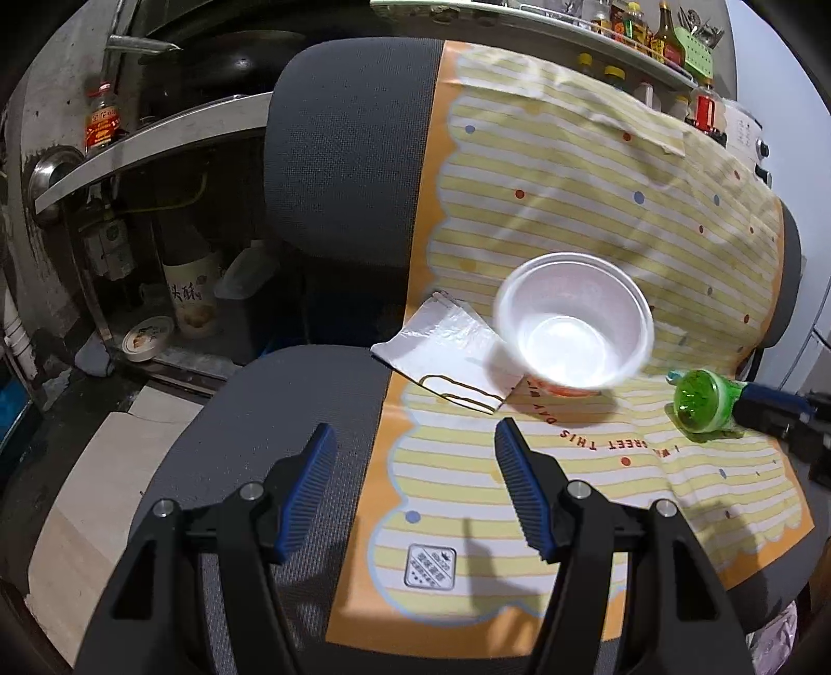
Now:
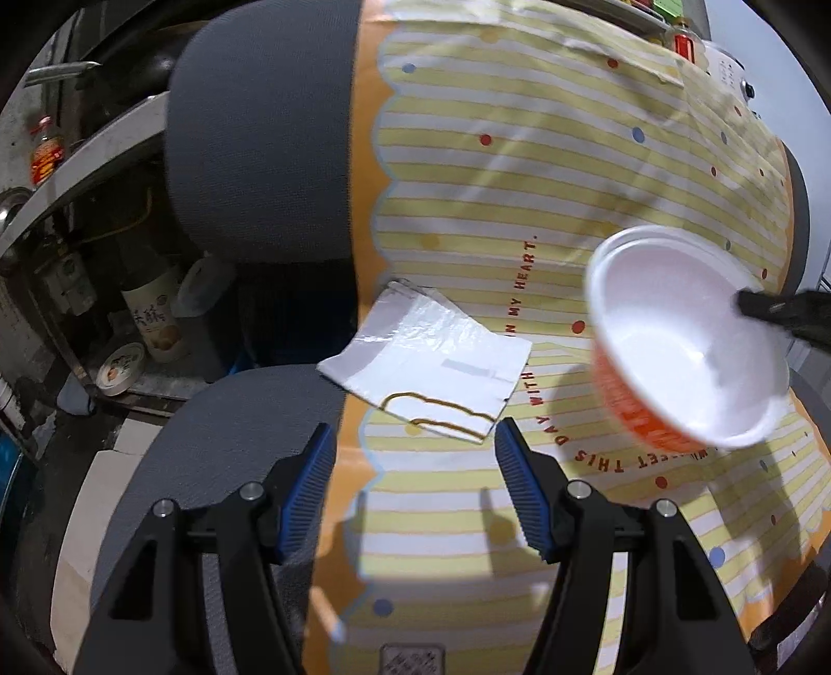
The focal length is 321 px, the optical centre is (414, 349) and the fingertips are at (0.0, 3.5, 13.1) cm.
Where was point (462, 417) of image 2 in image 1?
[479, 396]
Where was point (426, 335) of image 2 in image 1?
[456, 337]
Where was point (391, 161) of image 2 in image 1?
[448, 201]
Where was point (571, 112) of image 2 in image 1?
[586, 177]
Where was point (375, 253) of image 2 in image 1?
[426, 268]
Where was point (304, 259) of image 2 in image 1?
[369, 263]
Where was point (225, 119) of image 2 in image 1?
[318, 137]
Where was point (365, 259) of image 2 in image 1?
[417, 272]
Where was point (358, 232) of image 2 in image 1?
[415, 250]
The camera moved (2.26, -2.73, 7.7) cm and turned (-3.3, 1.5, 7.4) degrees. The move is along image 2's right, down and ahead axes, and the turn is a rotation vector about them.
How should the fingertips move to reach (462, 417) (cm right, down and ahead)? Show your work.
Match in image 1: (479, 396)
Lens distortion: small
Without the rotation = (479, 396) rotated by (3.3, -1.5, -7.4) degrees = (474, 369)
Disparity in y = 369 - 417 = -48 px
Pixels from centre = 369 - 349 = 20 px
Depth = (focal length × move down - pixels from centre × move ahead) / disparity = (321 × (-2.73) - 20 × 7.7) / (-48) = (-876.33 - 154) / (-48) = -1030.33 / (-48) = 21.5 cm
Right of the camera ≈ 3.3 cm
Down from the camera ≈ 4.7 cm
Offset = (right, down, depth) - fingertips = (3.3, 4.7, 21.5) - (0.0, 3.5, 13.1) = (3.3, 1.2, 8.4) cm
Would the fingertips close on that exact spot? no
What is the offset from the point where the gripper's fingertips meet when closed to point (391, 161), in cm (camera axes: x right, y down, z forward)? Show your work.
Match in image 1: (448, 201)
Lens distortion: too large to triangulate
Estimated depth ≈ 20.4 cm
Right of the camera ≈ -1.7 cm
Down from the camera ≈ -13.7 cm
Offset = (right, down, depth) - fingertips = (-1.7, -13.7, 20.4) - (0.0, 3.5, 13.1) = (-1.7, -17.2, 7.3) cm
Would the fingertips close on that exact spot? no
